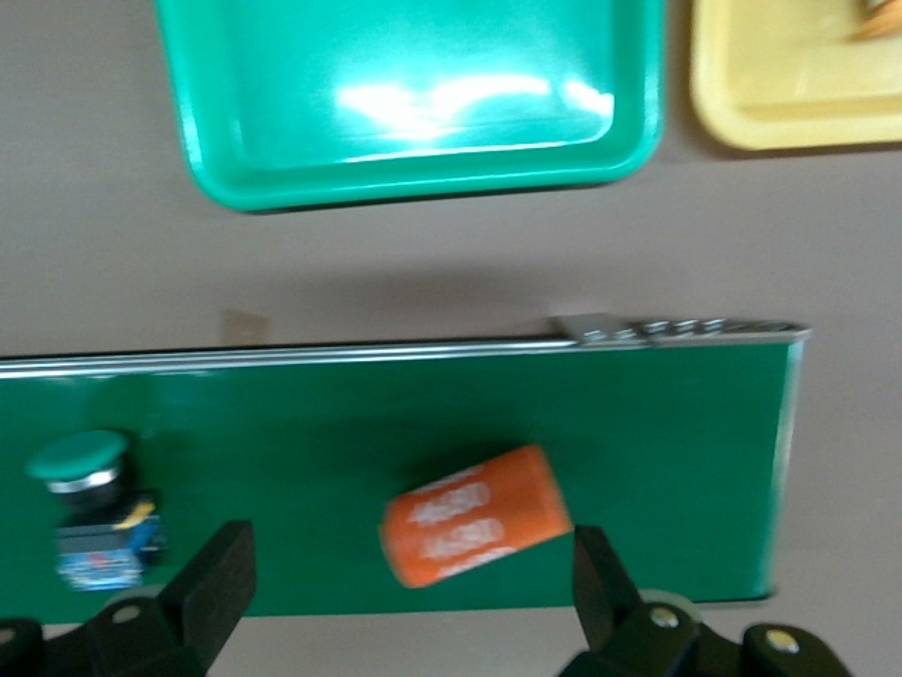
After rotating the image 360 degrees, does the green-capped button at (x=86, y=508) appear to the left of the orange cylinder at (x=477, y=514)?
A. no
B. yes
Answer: B.
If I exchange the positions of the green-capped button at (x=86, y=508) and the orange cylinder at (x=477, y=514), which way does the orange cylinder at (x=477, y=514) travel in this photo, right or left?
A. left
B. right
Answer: A.
